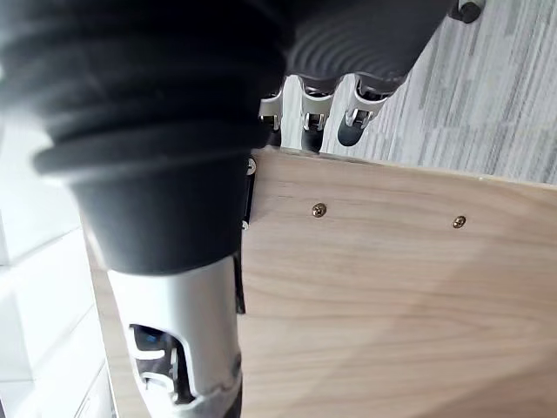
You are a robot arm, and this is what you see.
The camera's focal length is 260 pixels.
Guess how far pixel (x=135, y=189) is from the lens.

~5.1 centimeters

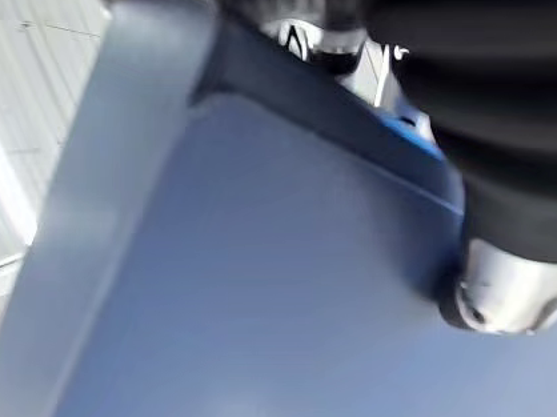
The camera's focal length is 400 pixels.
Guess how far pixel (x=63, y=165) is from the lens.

~8.5 centimeters

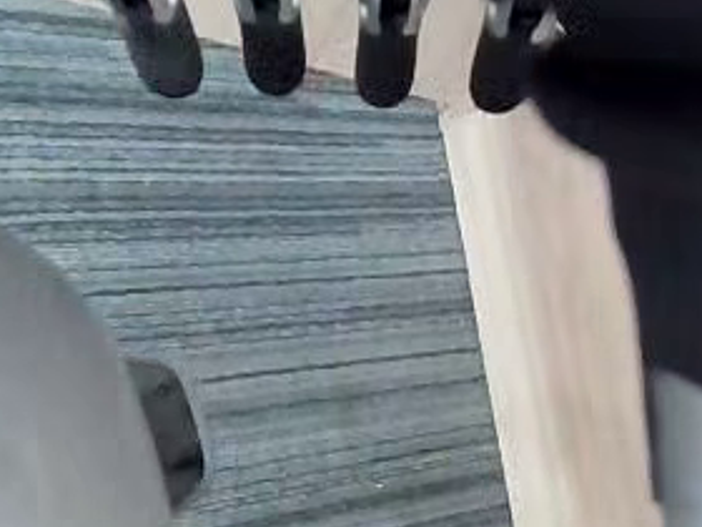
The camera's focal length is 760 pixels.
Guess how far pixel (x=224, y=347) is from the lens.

~50.6 centimeters

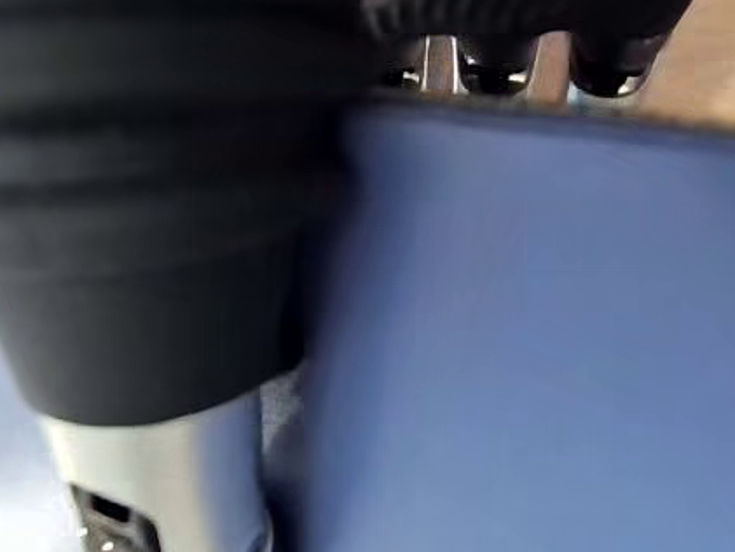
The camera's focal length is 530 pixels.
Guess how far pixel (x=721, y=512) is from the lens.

~7.1 centimeters

